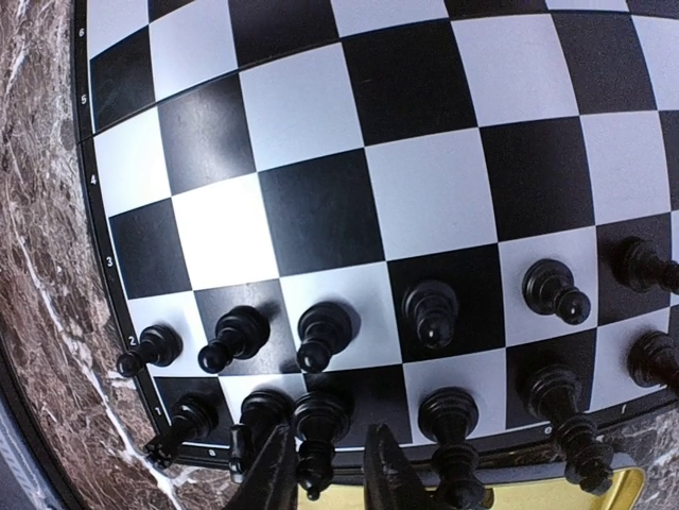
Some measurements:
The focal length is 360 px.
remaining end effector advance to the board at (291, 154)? About 3.9 centimetres.
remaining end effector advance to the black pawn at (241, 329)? About 2.3 centimetres.
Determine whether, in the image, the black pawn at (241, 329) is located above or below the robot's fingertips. The black pawn at (241, 329) appears above the robot's fingertips in the image.
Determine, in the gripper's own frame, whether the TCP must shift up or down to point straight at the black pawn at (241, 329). It's up in the gripper's frame.
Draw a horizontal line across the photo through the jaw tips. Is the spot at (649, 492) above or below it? The spot at (649, 492) appears below the jaw tips in the photo.
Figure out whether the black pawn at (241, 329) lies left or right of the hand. Left, judging by the image.
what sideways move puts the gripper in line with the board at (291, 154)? Estimate: 1.1 centimetres left.
